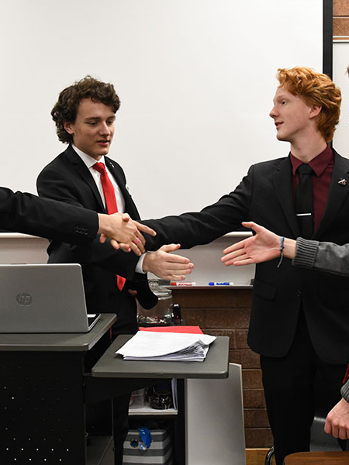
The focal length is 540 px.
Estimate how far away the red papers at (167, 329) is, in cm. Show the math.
Opposite edges: (139, 327), (201, 330)
True size ≈ 28.4 cm
Apparent size = sqrt((201 - 139)^2 + (330 - 327)^2) = 62 px
Depth = focal length * true size / apparent size = 540 * 28.4 / 62 = 247.4 cm
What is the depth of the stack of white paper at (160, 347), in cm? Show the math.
Opposite edges: (123, 345), (209, 347)
True size ≈ 23.3 cm
Apparent size = sqrt((209 - 123)^2 + (347 - 345)^2) = 86 px
Depth = focal length * true size / apparent size = 540 * 23.3 / 86 = 146.3 cm
